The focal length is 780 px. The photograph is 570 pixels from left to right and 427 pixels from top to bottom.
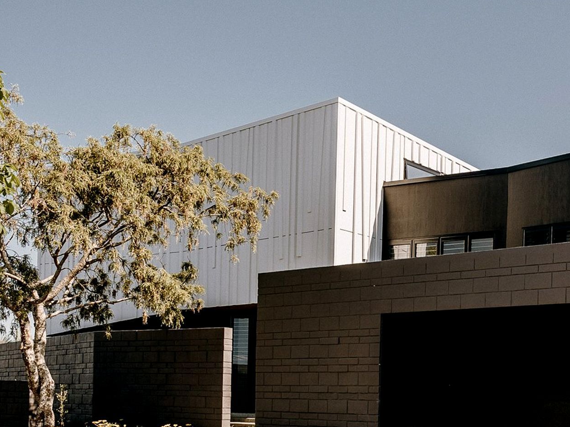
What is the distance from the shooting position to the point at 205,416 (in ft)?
60.4

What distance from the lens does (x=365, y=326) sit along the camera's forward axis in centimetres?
1425

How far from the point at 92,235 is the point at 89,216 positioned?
1.73 ft

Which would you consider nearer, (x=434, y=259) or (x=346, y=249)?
(x=434, y=259)

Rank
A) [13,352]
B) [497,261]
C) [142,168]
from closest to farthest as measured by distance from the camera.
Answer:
[497,261] → [142,168] → [13,352]

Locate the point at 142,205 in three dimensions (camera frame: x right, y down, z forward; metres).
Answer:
(-2.97, -0.16, 17.54)

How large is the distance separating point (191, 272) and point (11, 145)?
484 cm

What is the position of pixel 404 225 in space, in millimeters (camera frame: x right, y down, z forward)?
(3048, 314, 19689)

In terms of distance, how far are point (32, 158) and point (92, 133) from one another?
4.36ft

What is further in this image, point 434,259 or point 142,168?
point 142,168

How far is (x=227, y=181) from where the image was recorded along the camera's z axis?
19.2 meters

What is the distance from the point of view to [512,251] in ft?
40.3

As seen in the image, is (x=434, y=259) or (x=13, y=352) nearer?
(x=434, y=259)

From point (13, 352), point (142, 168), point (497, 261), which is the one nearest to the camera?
point (497, 261)

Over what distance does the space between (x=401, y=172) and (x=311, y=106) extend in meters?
3.09

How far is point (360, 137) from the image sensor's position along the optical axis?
1994cm

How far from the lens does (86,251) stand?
17902 millimetres

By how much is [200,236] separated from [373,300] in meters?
8.81

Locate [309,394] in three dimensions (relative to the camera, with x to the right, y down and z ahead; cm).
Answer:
(50, 345, 1495)

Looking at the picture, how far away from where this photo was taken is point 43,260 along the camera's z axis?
2870cm

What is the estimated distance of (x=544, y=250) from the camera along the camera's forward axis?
11806 millimetres

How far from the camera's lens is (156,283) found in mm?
17532

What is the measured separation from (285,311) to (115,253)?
441cm
